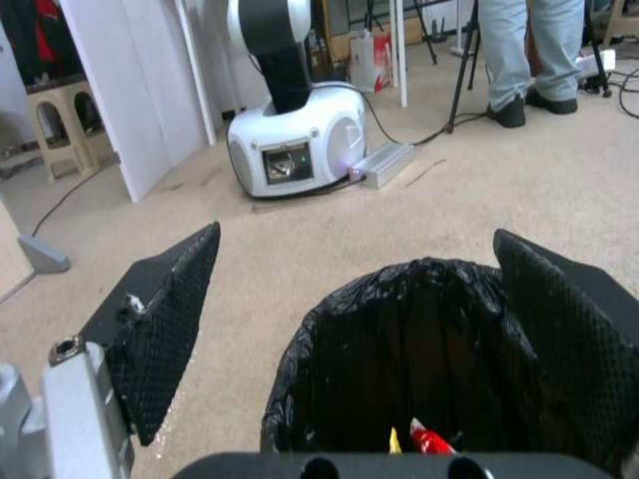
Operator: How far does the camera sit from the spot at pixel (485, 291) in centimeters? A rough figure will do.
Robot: Around 33cm.
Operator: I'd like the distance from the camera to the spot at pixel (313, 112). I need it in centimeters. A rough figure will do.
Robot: Around 112cm.
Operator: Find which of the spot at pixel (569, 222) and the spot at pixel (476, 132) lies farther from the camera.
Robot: The spot at pixel (476, 132).
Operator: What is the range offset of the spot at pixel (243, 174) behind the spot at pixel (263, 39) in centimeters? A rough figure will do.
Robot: Around 20cm.
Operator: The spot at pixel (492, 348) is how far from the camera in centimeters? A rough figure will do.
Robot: Around 34cm.
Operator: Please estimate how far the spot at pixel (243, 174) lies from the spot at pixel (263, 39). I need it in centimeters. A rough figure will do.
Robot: Around 38cm.
